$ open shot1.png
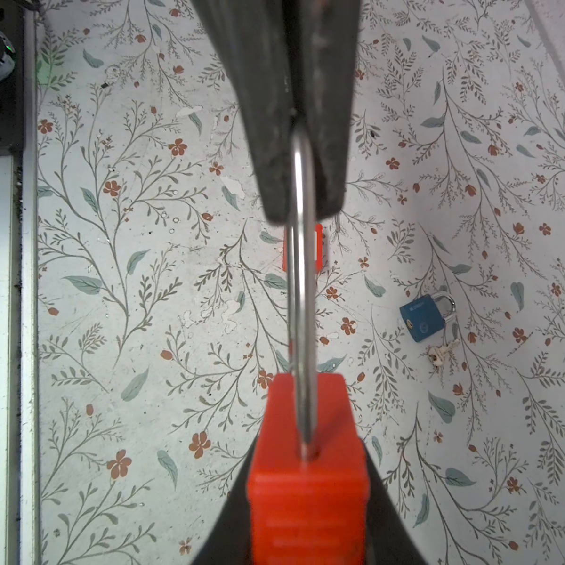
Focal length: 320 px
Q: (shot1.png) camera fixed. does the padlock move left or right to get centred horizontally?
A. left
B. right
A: A
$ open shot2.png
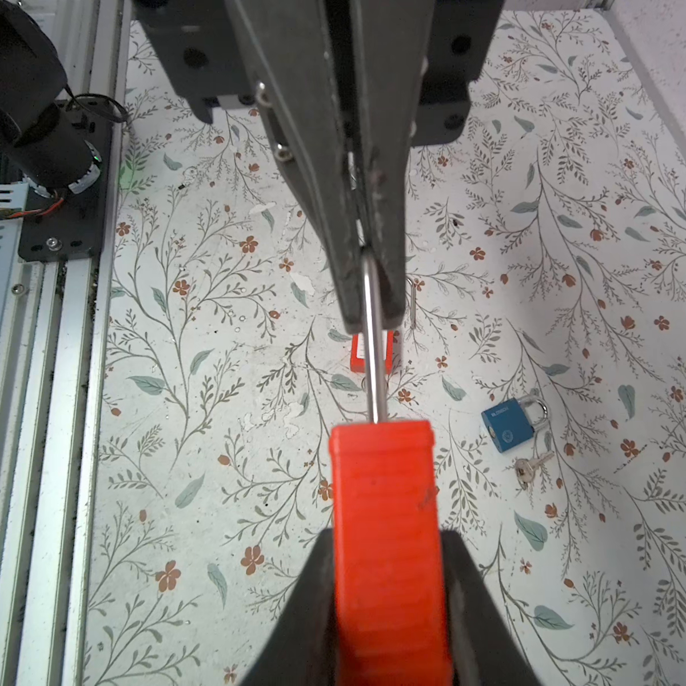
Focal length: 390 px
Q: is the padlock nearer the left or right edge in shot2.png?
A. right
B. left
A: A
